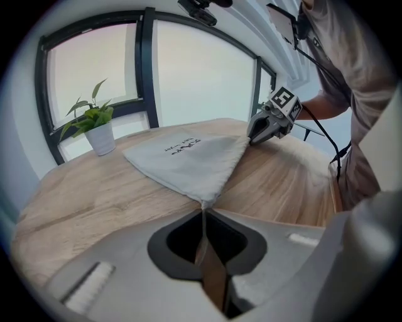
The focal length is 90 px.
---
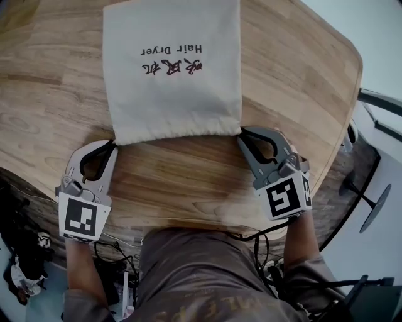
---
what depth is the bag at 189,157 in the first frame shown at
17.2 cm.
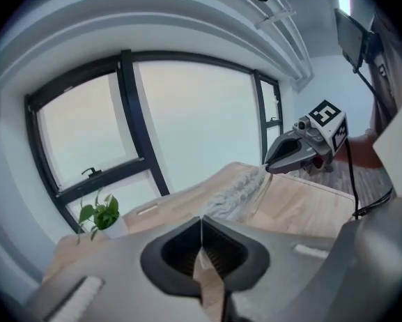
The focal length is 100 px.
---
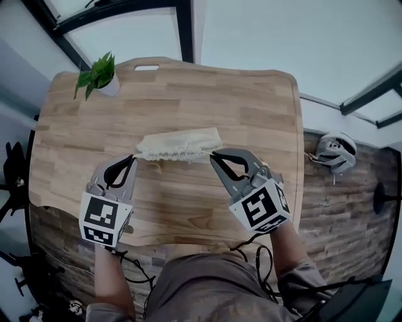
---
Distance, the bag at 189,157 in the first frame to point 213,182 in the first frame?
6.6 cm.
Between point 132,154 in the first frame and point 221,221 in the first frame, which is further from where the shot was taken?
Point 132,154 in the first frame.
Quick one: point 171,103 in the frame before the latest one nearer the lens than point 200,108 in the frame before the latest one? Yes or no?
Yes.
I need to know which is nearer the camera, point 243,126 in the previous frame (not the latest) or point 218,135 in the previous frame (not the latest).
Point 218,135 in the previous frame (not the latest).
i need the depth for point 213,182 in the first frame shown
13.6 cm.
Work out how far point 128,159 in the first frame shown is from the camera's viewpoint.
17.9 cm.
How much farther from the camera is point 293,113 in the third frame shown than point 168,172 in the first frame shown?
138.5 cm.
